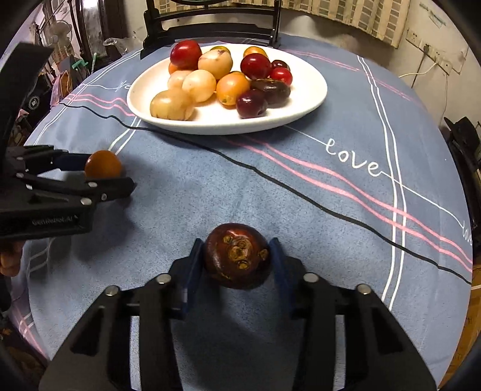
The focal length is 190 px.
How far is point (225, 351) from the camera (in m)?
0.09
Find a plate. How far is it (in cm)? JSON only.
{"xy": [308, 78], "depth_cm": 20.2}
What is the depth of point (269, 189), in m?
0.14
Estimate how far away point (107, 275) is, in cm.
10.9
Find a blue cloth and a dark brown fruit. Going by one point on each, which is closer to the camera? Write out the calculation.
Blue cloth: at (373, 139), depth ≈ 16.9 cm
Dark brown fruit: at (236, 253), depth ≈ 10.3 cm
Depths: 10.3 < 16.9
Closer to the camera: dark brown fruit
